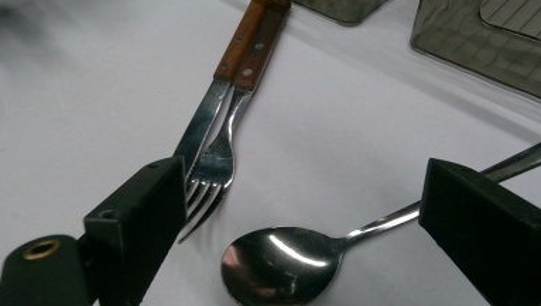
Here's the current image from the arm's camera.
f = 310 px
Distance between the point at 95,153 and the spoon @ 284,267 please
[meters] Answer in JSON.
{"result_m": 0.138}
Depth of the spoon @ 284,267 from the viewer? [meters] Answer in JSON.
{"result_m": 0.121}
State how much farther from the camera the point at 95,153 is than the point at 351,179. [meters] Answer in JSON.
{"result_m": 0.034}
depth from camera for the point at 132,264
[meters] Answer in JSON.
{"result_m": 0.066}
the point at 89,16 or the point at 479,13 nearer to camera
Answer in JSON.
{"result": "point at 479,13"}
